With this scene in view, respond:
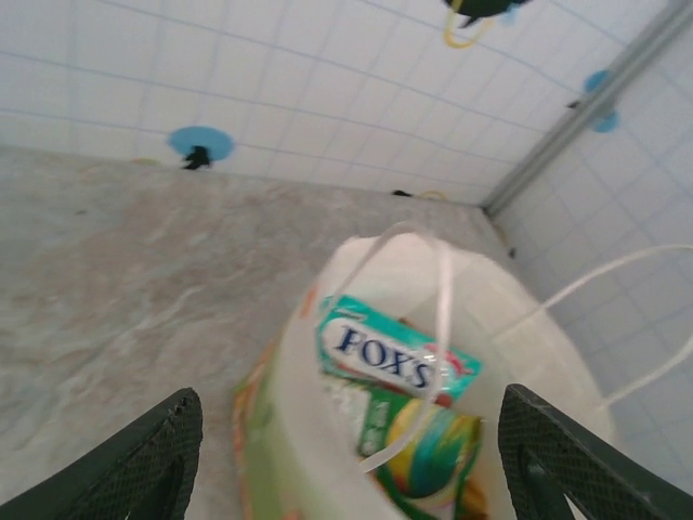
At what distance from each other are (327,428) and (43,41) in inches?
19.52

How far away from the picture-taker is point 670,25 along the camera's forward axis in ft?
2.147

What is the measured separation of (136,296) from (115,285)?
0.082ft

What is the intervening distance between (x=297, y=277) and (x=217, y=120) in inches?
9.55

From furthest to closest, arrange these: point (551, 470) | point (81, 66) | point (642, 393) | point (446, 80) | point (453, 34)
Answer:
point (642, 393) > point (446, 80) > point (453, 34) > point (81, 66) > point (551, 470)

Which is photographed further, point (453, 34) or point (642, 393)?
point (642, 393)

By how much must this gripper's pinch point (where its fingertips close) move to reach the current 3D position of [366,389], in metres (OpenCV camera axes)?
(0.014, 0.057, 0.206)

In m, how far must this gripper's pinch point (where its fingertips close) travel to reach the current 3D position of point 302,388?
0.131

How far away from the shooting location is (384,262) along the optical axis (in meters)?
0.315

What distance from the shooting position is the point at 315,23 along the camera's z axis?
512mm

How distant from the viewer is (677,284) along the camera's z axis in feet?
2.176

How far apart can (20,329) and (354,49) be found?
493 millimetres

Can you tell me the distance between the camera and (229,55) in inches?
20.15

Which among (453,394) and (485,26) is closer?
(453,394)

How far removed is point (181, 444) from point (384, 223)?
656 mm

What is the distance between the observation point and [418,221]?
2.550 ft

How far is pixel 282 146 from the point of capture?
0.653m

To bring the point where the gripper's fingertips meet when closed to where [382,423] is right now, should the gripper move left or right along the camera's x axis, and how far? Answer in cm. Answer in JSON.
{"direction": "right", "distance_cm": 2.4}

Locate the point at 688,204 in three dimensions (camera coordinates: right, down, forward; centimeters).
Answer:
(53.4, -9.0, 65.3)

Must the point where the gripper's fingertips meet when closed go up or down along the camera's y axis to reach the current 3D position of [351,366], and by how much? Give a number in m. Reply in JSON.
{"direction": "down", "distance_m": 0.046}

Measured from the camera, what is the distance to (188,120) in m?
0.566

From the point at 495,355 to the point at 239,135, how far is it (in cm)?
46.3

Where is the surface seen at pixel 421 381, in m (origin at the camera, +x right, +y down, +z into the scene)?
(0.057, 0.089, 0.317)

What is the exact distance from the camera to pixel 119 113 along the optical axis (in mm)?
527

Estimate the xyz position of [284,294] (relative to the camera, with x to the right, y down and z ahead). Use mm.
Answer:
(-78, 41, 542)

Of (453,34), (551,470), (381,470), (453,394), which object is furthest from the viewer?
(453,34)

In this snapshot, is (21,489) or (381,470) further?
(21,489)
